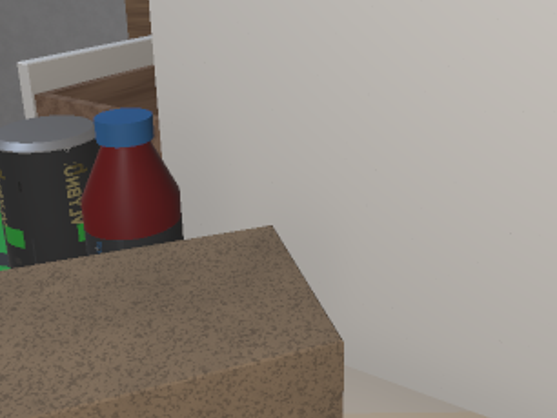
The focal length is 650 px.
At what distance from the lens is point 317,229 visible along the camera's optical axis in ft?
1.25

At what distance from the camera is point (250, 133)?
38.5cm

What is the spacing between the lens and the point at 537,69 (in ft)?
0.90

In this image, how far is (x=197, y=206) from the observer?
43.3 cm

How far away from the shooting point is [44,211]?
44.1cm

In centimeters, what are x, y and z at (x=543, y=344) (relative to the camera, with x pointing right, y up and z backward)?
(13.3, -6.9, -32.4)

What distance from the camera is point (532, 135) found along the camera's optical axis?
0.29 m

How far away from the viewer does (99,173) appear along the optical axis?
368 millimetres

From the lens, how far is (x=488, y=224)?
317 millimetres

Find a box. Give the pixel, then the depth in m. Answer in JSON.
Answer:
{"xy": [113, 408], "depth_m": 0.257}
